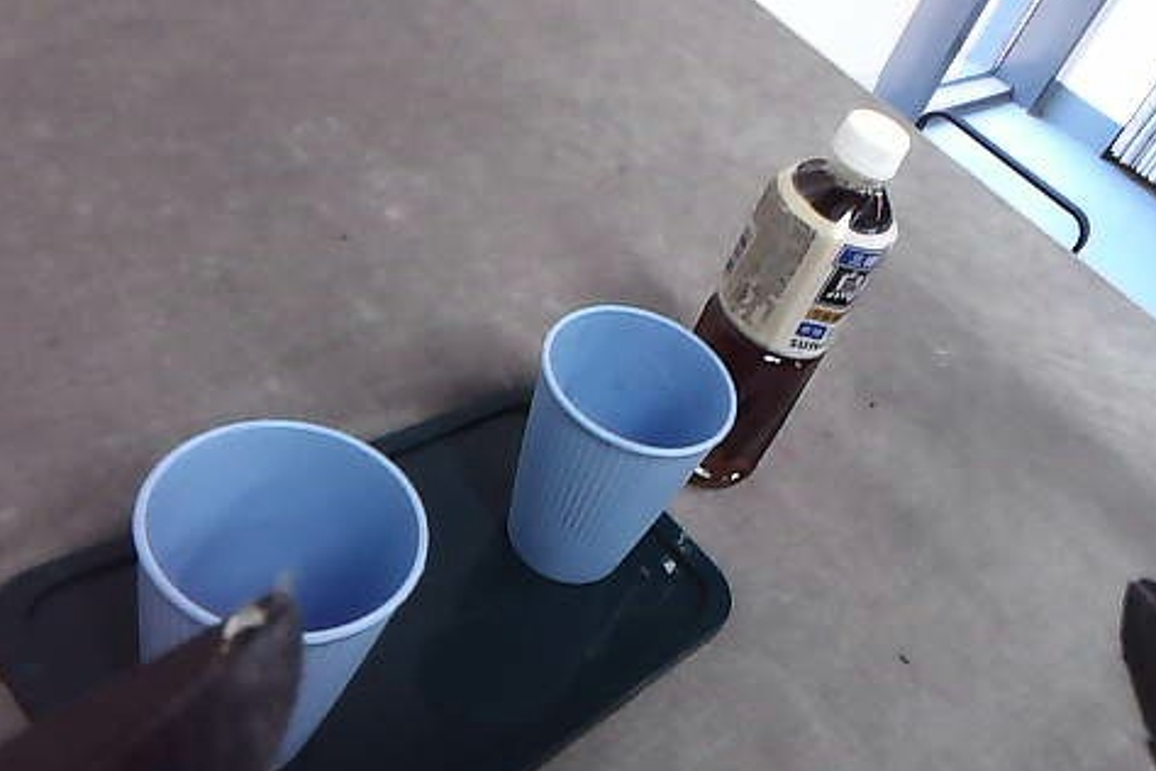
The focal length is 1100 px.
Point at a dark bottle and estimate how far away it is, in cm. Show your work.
Pixel: (796, 289)
Opposite edges: (727, 262), (836, 328)
Size in the image = √((836 − 727)² + (328 − 262)²) = 127 px
Physical size ≈ 6.1 cm
Distance = focal length × physical size / size in the image = 1100 × 6.1 / 127 = 52.8 cm
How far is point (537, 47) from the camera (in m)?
0.862
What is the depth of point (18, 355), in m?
0.474
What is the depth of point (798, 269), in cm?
50.6
